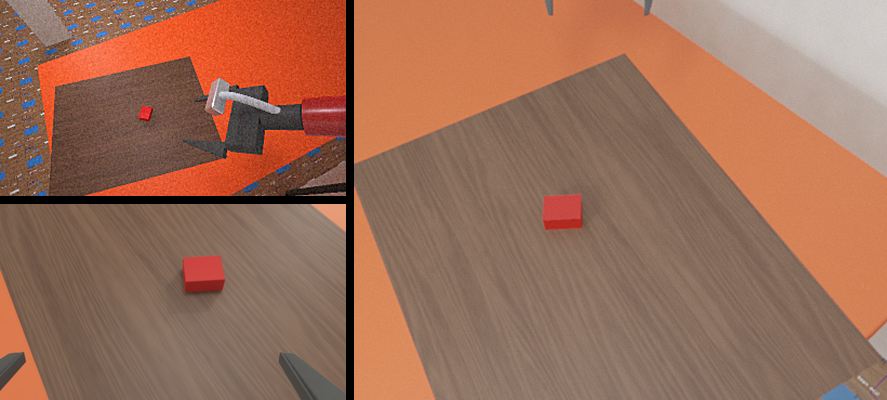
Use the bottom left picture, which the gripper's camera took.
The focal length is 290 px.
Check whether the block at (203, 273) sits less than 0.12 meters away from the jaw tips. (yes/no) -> no
